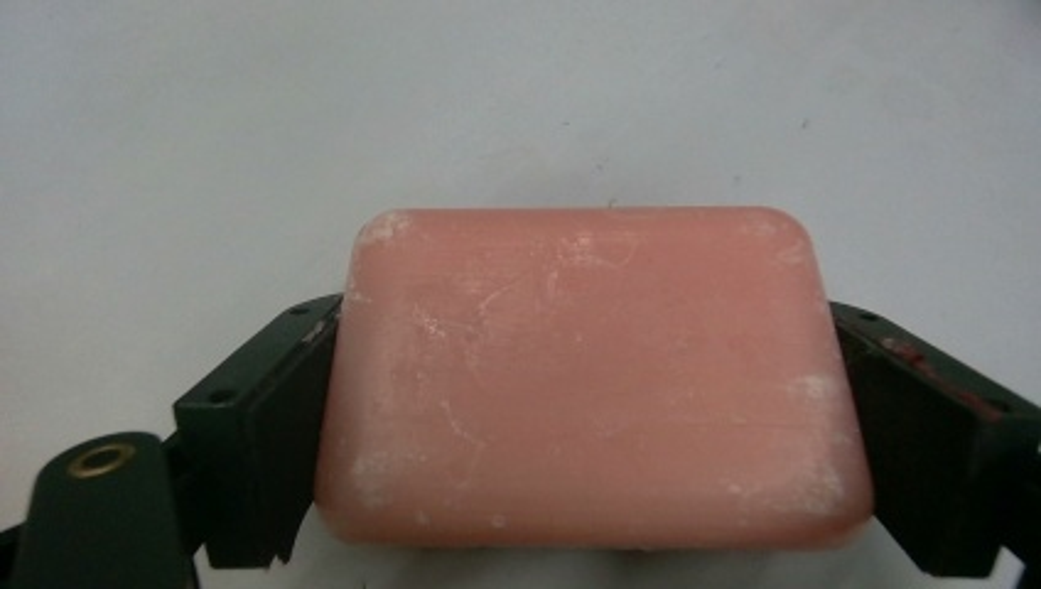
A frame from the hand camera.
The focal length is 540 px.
**Question:** The pink soap bar — real length? No need to be exact. Say it as you would aloud.
**Answer:** Seven centimetres.

**Question:** To pick up the pink soap bar, how wide is it across? No need to be exact. Say it as you would aloud.
**Answer:** Five centimetres.

**Question:** What's the camera's distance to the pink soap bar? No need to be exact. Say it as you would aloud.
**Answer:** Seven centimetres.

